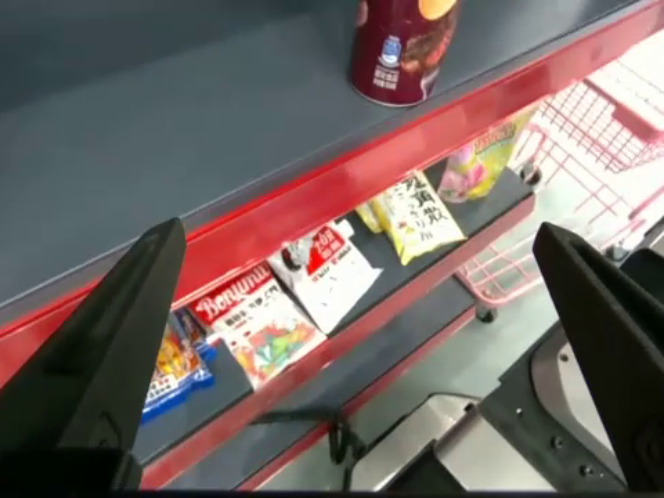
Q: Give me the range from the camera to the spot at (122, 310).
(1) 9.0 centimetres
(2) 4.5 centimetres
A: (1)
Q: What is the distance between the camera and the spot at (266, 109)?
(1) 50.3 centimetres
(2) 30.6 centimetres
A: (2)
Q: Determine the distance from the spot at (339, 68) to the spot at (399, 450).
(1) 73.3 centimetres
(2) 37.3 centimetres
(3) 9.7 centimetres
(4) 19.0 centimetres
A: (1)
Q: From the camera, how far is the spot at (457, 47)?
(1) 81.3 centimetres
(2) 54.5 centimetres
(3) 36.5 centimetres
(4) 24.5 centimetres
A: (3)
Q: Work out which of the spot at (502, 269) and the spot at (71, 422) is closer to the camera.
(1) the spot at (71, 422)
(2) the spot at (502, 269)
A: (1)
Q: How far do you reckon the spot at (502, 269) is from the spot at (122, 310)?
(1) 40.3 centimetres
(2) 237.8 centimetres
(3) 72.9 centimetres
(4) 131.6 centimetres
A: (4)
